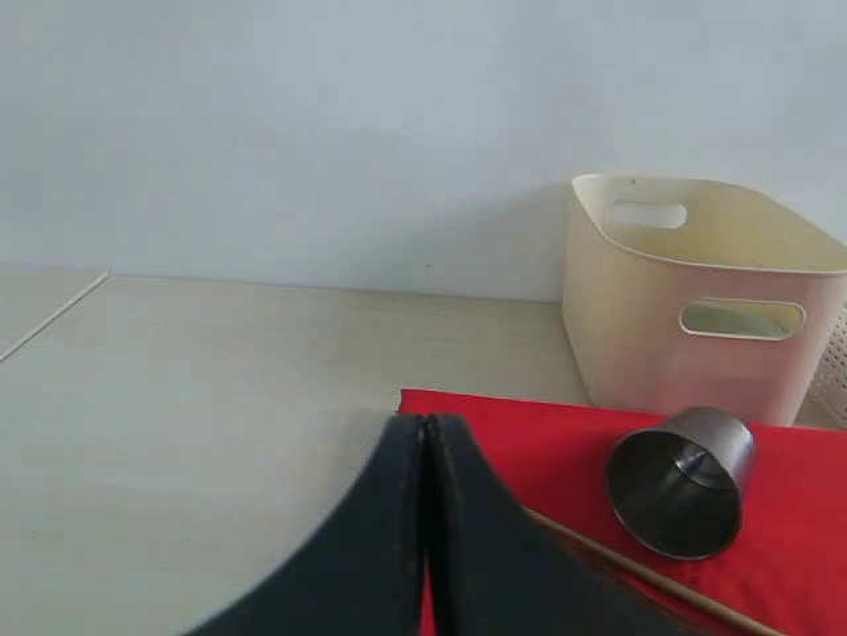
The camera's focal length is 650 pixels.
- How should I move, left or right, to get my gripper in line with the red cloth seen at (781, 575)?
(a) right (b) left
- (a) right
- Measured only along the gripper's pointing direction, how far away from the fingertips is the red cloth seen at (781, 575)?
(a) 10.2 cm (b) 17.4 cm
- (b) 17.4 cm
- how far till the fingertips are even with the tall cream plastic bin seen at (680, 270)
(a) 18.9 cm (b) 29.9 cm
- (b) 29.9 cm
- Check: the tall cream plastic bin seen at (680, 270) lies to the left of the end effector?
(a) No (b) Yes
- (a) No
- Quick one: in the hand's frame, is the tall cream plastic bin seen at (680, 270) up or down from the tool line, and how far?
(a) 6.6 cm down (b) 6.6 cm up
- (a) 6.6 cm down
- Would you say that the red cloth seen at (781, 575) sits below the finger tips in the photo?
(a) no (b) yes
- (b) yes
